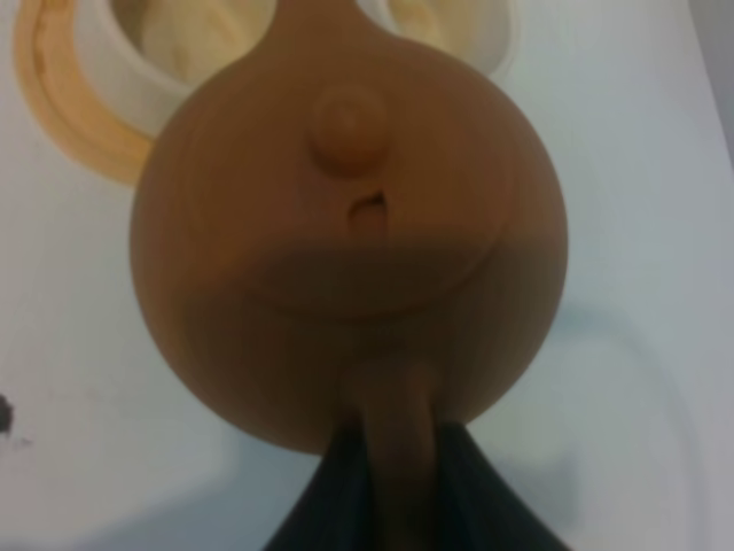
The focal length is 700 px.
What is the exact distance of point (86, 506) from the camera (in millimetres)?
184

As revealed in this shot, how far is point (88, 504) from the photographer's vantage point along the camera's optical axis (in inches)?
7.27

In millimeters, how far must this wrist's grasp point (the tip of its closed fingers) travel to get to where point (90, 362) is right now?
104

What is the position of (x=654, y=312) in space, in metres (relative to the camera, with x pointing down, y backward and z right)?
(0.016, -0.312, 0.126)

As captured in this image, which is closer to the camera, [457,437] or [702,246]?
[457,437]

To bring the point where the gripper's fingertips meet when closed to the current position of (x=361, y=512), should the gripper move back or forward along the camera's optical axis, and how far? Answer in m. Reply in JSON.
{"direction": "back", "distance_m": 0.029}

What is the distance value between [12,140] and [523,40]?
20.0 cm

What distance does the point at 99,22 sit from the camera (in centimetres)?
16.4

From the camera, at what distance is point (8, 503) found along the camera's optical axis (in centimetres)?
17.5

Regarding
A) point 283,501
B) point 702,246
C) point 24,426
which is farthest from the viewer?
point 702,246

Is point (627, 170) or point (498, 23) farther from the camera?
point (627, 170)

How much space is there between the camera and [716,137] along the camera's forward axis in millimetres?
351

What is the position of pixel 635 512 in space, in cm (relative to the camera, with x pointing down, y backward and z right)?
(9.7, -29.1, 11.0)

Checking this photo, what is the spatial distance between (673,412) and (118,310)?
239 millimetres

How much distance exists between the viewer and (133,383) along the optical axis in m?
0.194

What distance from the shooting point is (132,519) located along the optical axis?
190 mm

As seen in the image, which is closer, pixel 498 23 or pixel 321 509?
pixel 321 509

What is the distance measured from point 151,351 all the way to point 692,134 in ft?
0.907

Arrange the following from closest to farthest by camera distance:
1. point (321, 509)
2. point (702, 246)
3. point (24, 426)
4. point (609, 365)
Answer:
point (321, 509), point (24, 426), point (609, 365), point (702, 246)

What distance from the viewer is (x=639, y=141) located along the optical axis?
0.322 m

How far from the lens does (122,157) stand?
0.197 metres

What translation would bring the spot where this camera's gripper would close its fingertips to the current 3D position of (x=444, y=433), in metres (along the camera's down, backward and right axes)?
(-0.005, 0.011, 0.009)

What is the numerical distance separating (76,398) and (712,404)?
10.79 inches

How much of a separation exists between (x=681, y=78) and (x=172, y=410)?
0.287 meters

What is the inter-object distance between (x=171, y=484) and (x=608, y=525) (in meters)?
0.178

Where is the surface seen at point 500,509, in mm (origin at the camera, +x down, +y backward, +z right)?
(29, -87, 16)

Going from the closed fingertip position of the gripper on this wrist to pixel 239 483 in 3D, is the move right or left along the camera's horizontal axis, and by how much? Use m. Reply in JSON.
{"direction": "left", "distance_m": 0.041}
